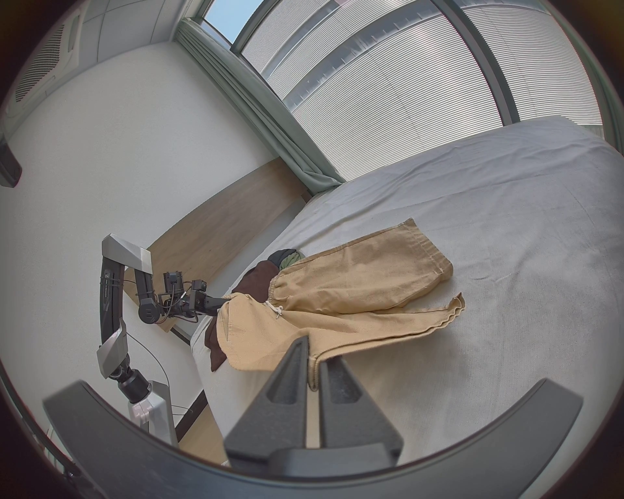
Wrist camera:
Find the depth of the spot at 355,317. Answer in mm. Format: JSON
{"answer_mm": 294}
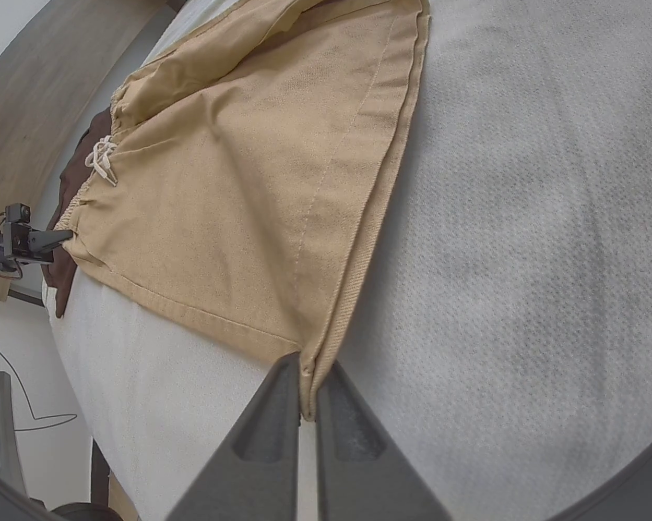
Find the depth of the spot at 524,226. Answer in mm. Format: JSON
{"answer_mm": 77}
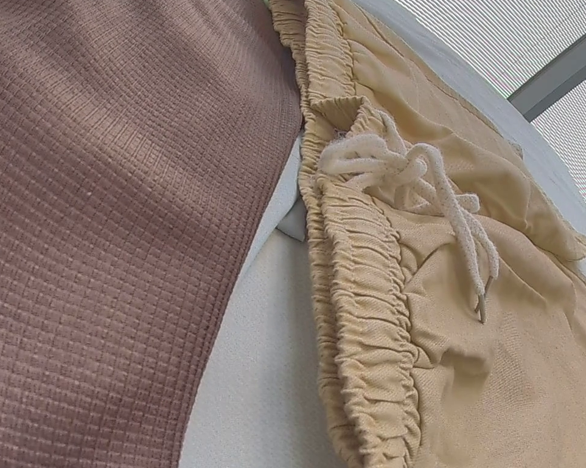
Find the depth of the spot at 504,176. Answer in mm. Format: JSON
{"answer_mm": 209}
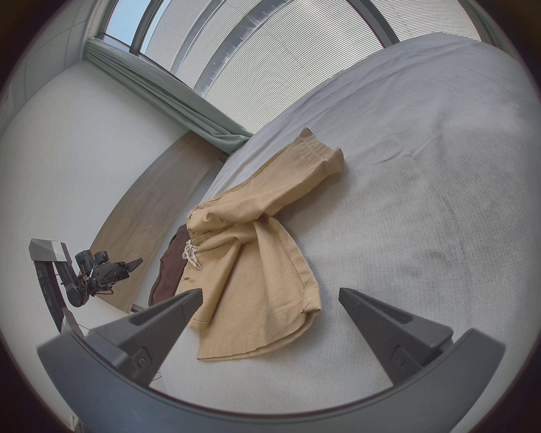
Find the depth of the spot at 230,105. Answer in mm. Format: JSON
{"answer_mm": 1001}
